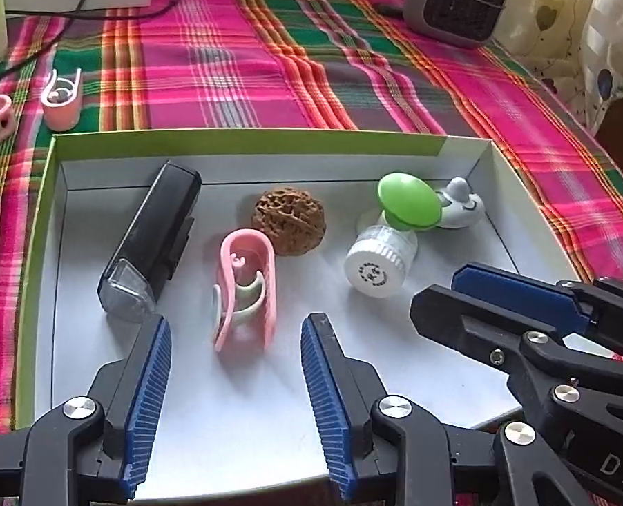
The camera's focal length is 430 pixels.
[INFO] camera depth of pixel (316,66): 11.5 in
[INFO] pixel (457,84) to pixel (316,66) dist: 5.9 in
[INFO] pixel (436,110) z distance from camera: 12.4 in
